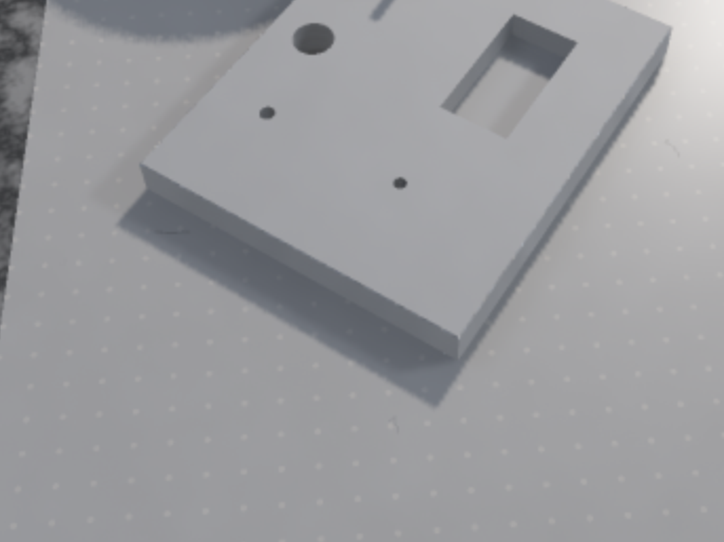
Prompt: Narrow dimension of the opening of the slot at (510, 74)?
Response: Around 3 centimetres

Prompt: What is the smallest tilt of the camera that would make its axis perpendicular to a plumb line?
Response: Around 58°

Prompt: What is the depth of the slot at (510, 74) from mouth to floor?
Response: Around 1 centimetre

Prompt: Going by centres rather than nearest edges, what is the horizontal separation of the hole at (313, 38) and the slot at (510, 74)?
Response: Around 8 centimetres

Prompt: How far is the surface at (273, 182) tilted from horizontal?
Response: Around 0°

